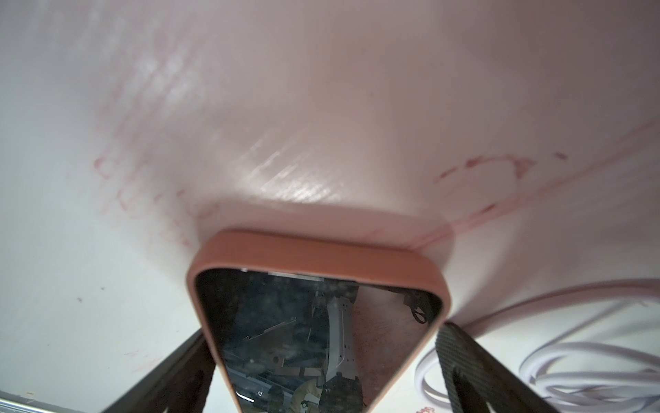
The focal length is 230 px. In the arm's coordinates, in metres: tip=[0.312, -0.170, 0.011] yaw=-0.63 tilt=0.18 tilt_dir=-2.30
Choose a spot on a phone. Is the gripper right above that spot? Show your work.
Phone: at (319, 316)
Going straight down, the gripper lands at: (328, 336)
Offset right in the image ~ -0.001 m
Offset up in the image ~ 0.027 m
Image right, in the arm's axes = (cos(yaw), sin(yaw)) = (cos(-0.63), sin(-0.63)) = (0.808, -0.589)
Image up, in the arm's axes = (-sin(yaw), cos(yaw)) = (0.589, 0.808)
Move = offset right * image right + offset up * image up = -0.001 * (0.808, -0.589) + 0.027 * (0.589, 0.808) = (0.015, 0.022) m
Target = tip + move = (0.312, -0.170) + (0.015, 0.022) = (0.327, -0.148) m
Length of the move = sqrt(0.015**2 + 0.022**2) = 0.027 m
Lined up (within 0.02 m)? 0.027 >= 0.02, so no
